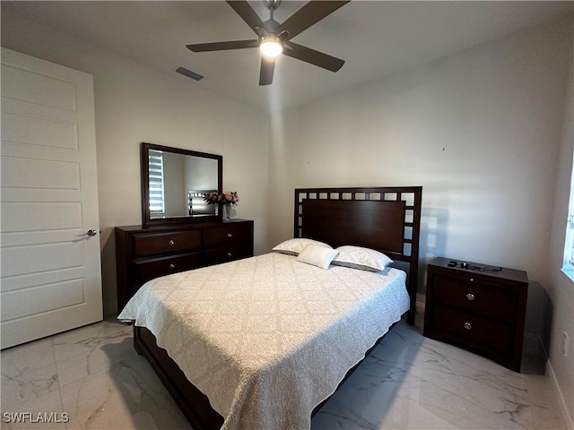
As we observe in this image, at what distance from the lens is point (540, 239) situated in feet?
6.90

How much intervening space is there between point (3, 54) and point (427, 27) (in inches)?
138

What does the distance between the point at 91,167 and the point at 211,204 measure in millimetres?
1420

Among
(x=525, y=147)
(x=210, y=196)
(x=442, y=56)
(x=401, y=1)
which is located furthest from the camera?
(x=210, y=196)

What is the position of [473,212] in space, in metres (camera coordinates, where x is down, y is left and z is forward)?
(-0.02, -1.87, 2.41)

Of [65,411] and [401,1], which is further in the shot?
[401,1]

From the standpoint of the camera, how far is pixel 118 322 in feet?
8.36

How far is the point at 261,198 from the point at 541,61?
359 cm

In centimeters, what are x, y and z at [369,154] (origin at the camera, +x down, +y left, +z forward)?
(-79, -108, 311)

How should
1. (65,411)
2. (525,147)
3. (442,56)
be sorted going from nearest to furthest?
1. (65,411)
2. (525,147)
3. (442,56)

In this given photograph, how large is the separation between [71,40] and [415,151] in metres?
3.76

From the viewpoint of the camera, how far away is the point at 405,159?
2832 millimetres

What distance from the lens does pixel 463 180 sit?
2.46 meters

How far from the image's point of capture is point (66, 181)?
7.40ft

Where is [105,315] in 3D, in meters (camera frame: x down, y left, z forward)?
(1.11, 2.00, 2.64)

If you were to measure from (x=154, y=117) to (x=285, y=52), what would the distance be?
6.38 feet

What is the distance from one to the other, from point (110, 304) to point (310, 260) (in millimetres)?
2317

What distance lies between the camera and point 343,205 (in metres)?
3.02

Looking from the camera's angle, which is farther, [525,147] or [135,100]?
[135,100]

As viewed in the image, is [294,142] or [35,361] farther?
[294,142]

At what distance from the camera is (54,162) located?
218cm

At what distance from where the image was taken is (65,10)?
6.64ft

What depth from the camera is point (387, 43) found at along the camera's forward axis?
230 cm
